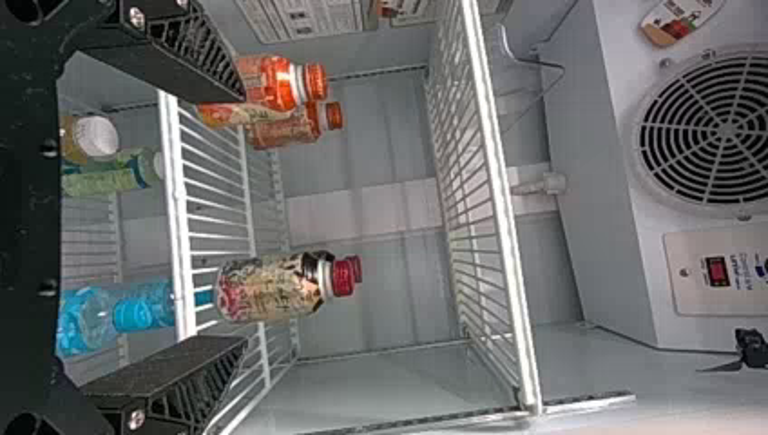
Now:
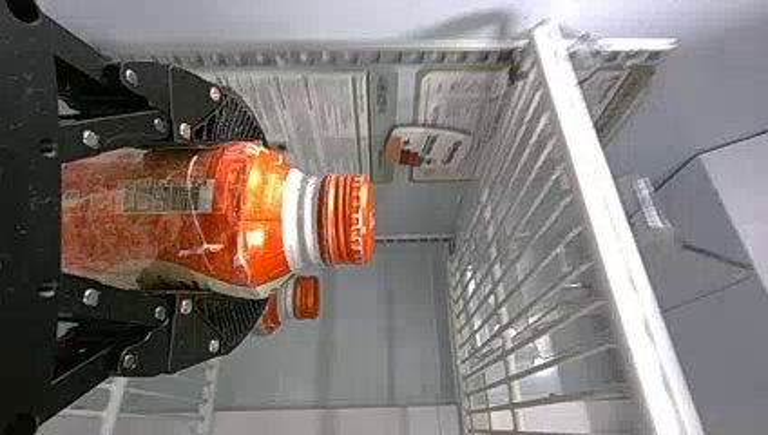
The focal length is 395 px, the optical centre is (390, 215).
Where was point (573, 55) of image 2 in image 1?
out of view
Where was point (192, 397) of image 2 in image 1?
[268, 192]
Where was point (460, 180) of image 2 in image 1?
[426, 22]
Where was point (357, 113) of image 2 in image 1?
out of view
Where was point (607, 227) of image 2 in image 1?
[475, 57]
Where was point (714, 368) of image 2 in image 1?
[583, 132]
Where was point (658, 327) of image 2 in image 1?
[490, 98]
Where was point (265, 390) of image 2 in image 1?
[313, 183]
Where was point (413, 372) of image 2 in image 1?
[407, 161]
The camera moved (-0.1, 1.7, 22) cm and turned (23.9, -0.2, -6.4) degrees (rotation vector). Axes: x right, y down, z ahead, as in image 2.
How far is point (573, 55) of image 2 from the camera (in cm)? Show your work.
In image 1: out of view, so can't triangulate
Depth ≈ 25.3 cm
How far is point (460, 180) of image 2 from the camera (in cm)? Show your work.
In image 1: (426, 22)
Lens distortion: small
Corrected for the turn = (426, 22) rotated by (-23.9, 0.2, 6.4) degrees = (434, 205)
Disparity in x = 434 - 460 = -26 px
Pixels from centre = 434 - 390 = 44 px
Depth = (focal length * move right - pixels from centre * move ahead) / disparity = (395 * (-0.1) - 44 * 22) / (-26) = (-39.5 - 968) / (-26) = -1007.5 / (-26) = 38.8 cm
